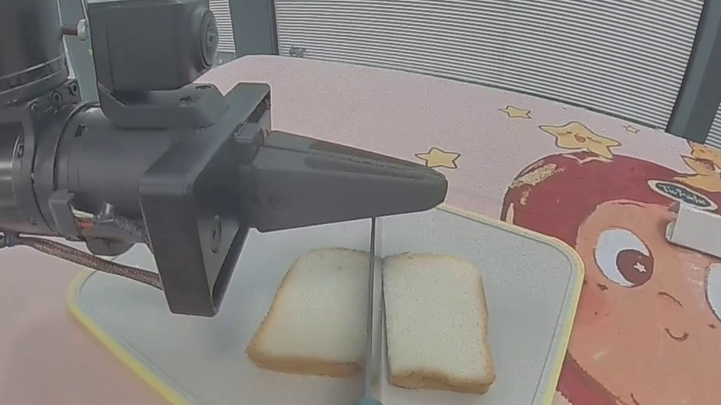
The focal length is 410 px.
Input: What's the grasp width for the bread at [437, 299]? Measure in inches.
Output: approximately 1.9 in
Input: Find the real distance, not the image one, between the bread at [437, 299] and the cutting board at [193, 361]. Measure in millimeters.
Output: approximately 118 mm
